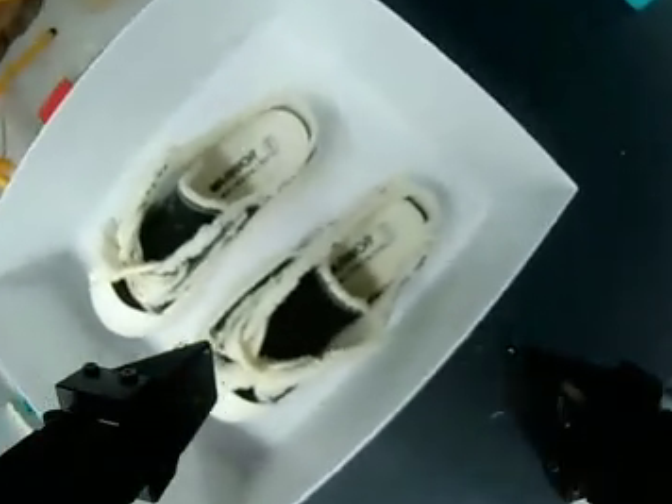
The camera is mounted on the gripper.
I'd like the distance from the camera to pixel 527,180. 25.9 centimetres
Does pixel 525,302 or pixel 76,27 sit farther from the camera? Pixel 76,27
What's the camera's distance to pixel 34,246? 29.3 centimetres
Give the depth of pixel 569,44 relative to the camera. 35.1 centimetres
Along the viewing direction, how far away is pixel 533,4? 34.9 centimetres
